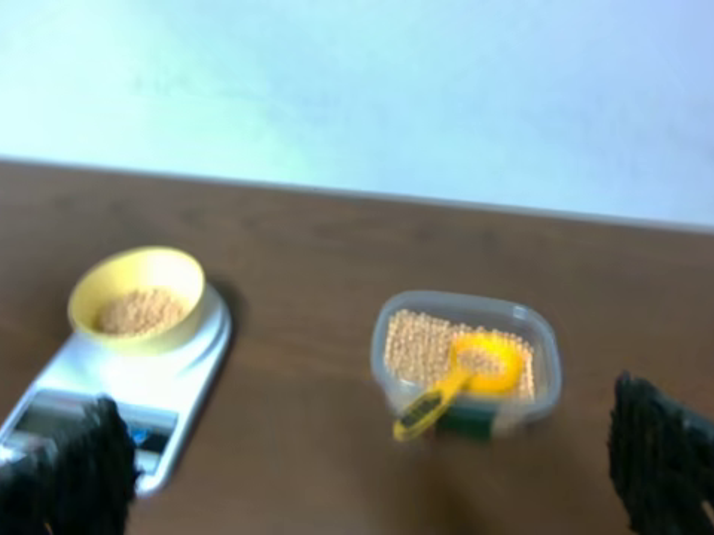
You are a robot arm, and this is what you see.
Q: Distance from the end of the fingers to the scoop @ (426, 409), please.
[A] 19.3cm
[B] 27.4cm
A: B
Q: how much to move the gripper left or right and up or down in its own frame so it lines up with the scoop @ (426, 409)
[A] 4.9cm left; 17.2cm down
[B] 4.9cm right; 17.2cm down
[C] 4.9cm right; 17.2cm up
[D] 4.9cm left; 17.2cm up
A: B
